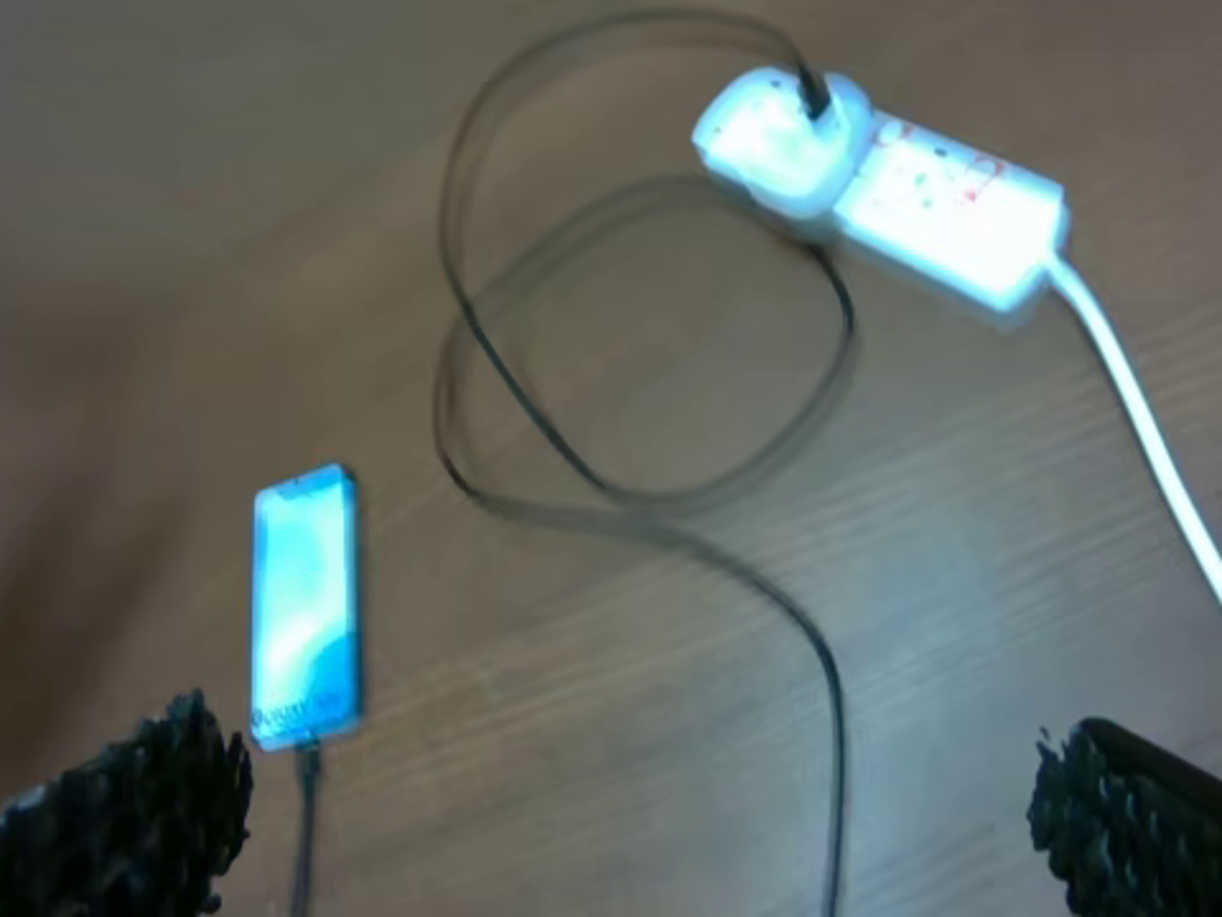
Q1. Reading this image like a line of Arabic text, which would you reach first, the white plug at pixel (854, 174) or the phone?
a. the white plug
b. the phone
A1. a. the white plug

Q2. Measuring distance in pixels from the image's bottom edge, which of the phone or the white plug is farther?
a. the white plug
b. the phone
A2. a. the white plug

Q3. If the arm slides the phone to the left in the image, does that move it toward or away from the white plug?
a. toward
b. away from
A3. b. away from

Q4. Suppose the image is a map with north at the top. Is the phone north of the white plug?
a. no
b. yes
A4. a. no

